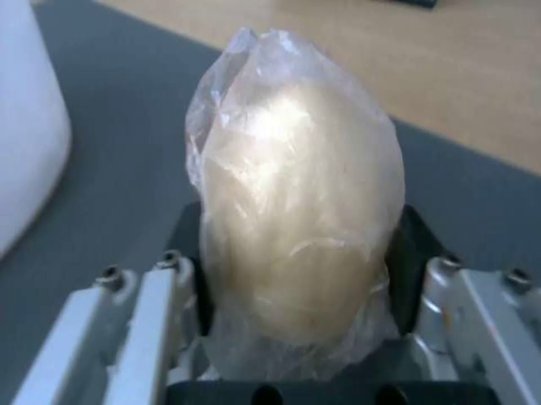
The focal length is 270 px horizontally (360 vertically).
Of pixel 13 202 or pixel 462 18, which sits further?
pixel 462 18

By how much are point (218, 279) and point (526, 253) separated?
14.7 cm

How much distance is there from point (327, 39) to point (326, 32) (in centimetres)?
1.1

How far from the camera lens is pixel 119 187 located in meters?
0.181

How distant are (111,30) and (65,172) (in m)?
0.187

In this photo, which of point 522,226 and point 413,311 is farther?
point 522,226

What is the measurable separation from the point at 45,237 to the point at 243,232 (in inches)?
5.94

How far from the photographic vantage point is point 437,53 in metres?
0.240

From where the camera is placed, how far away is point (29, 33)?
0.502 ft

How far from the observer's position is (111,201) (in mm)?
175

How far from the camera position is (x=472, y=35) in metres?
0.252

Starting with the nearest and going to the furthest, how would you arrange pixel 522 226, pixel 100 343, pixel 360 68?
pixel 100 343, pixel 522 226, pixel 360 68

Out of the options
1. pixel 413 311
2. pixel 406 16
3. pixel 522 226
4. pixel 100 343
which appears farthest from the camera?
pixel 406 16

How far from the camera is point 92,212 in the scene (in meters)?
0.171

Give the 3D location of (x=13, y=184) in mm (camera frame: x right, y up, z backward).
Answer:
(-140, 7, -148)

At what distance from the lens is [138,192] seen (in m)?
0.178

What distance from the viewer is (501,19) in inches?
10.35

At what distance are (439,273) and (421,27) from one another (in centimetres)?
25.4

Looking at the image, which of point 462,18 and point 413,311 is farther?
point 462,18

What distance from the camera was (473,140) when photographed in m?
0.179

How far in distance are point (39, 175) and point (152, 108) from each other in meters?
0.087

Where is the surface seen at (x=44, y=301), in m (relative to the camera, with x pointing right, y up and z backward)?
(-0.119, -0.039, -0.142)

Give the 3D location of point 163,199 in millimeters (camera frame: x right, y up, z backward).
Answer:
(-68, 1, -173)
